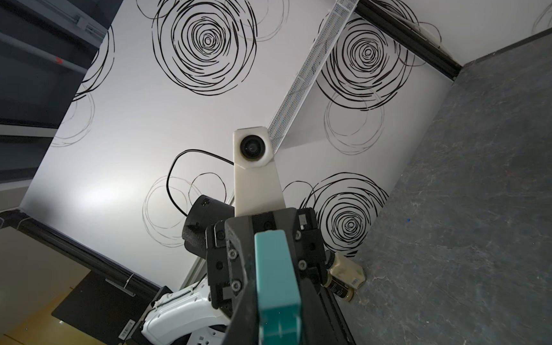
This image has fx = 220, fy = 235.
How far back from the lens is the spot at (x=256, y=107)?
A: 65 cm B: 31 cm C: 45 cm D: 94 cm
A: 65 cm
How far back from the lens is the spot at (x=246, y=216)?
A: 18 cm B: 40 cm C: 27 cm
A: 18 cm
How far back from the lens is the spot at (x=84, y=213)?
A: 322 cm B: 31 cm C: 147 cm D: 67 cm
D: 67 cm
